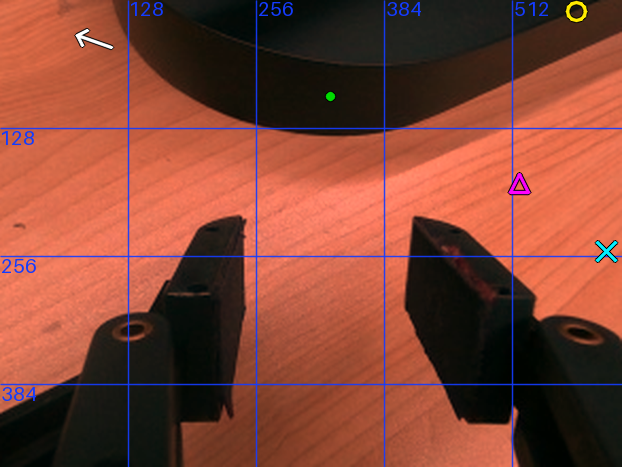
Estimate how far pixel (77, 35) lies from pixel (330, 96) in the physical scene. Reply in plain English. Best guess: 9.2 centimeters.
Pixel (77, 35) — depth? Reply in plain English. Pixel (77, 35) sits about 15.1 centimeters away.
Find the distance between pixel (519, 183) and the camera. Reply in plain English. Somewhere near 15.2 centimeters.
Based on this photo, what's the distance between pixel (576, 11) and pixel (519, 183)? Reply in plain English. Roughly 5.7 centimeters in a straight line.
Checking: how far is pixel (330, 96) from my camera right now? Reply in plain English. Close to 13.1 centimeters.
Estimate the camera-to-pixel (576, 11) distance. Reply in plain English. It's roughly 14.9 centimeters from the lens.
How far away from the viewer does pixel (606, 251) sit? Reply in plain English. Looks like 14.5 centimeters.
